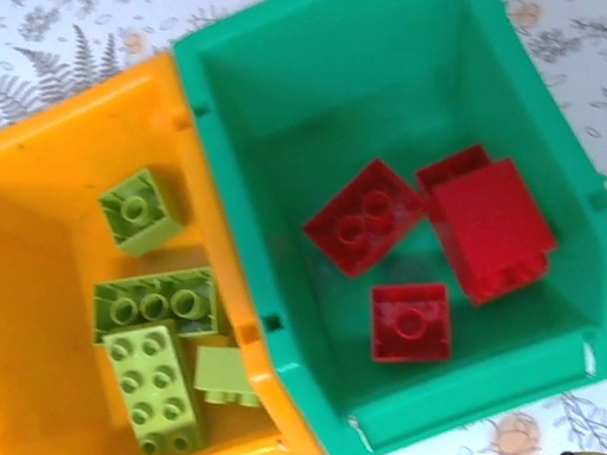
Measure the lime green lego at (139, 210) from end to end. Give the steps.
Physical size ≈ 3.7 cm
Edges: (124, 181), (157, 245)
Size in the image = √((157 - 124)² + (245 - 181)²) = 72 px
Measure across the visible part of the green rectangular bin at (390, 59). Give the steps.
Physical size ≈ 11.9 cm
Edges: (240, 250), (572, 135)
Size in the image = √((572 - 240)² + (250 - 135)²) = 351 px
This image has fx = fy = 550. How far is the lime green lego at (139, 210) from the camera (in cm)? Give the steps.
Distance = focal length · physical size / size in the image = 550 · 3.7 / 72 = 28.3 cm
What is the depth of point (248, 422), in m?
0.252
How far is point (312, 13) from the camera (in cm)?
22.0
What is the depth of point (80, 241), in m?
0.299
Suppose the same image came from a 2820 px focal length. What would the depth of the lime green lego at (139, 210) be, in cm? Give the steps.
Distance = focal length · physical size / size in the image = 2820 · 3.7 / 72 = 144.9 cm
